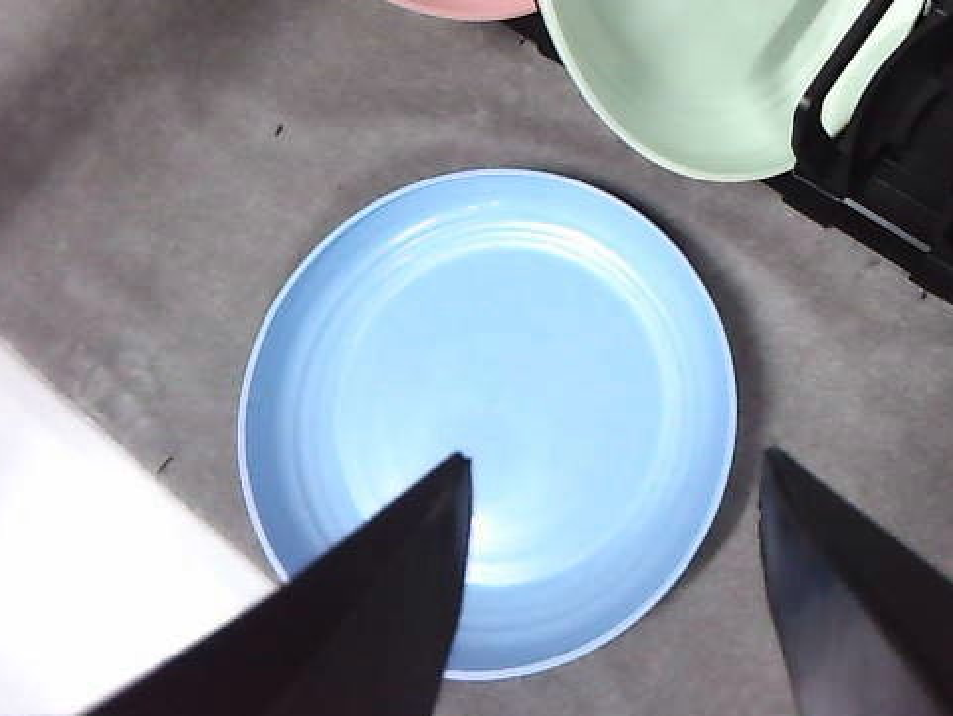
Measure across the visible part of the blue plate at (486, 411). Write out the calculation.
True size ~ 19.8 cm
Opposite edges: (283, 286), (705, 542)
Size in pixels = sqrt((705 - 283)**2 + (542 - 286)**2) = 494 px
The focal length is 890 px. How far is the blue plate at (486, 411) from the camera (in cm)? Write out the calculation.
Depth = focal length * true size / size in pixels = 890 * 19.8 / 494 = 35.7 cm
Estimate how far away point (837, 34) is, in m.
0.382
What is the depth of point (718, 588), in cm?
34.9
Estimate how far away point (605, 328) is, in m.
0.375
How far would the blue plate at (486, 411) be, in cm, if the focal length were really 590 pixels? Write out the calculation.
Depth = focal length * true size / size in pixels = 590 * 19.8 / 494 = 23.6 cm
